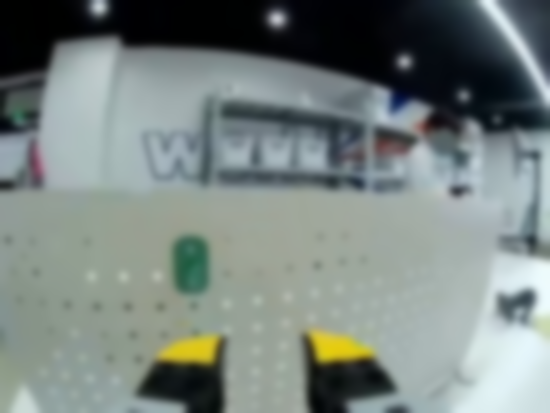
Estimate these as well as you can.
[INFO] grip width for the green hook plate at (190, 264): 1.0 inches.
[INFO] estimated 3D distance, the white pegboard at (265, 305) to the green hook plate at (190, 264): 2.8 inches.
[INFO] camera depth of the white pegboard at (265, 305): 8.4 inches.
